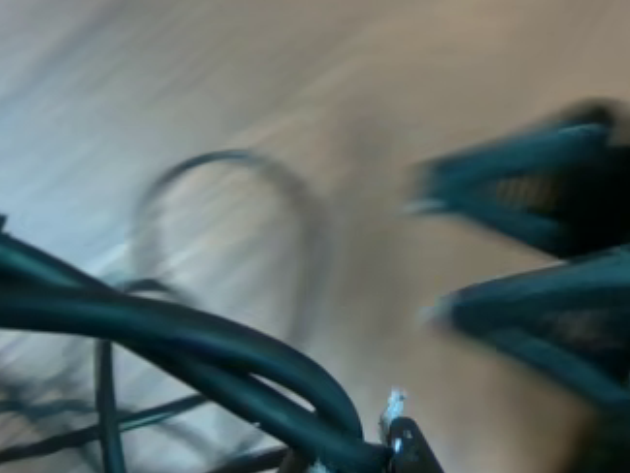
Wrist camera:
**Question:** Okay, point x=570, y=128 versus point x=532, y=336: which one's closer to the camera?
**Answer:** point x=532, y=336

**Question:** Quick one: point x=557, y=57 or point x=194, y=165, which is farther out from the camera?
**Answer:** point x=557, y=57

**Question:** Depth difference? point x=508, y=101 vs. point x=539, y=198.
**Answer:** 31.1 cm

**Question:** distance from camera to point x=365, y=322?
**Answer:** 45.6 cm

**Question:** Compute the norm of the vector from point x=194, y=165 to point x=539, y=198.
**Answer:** 25.4 cm

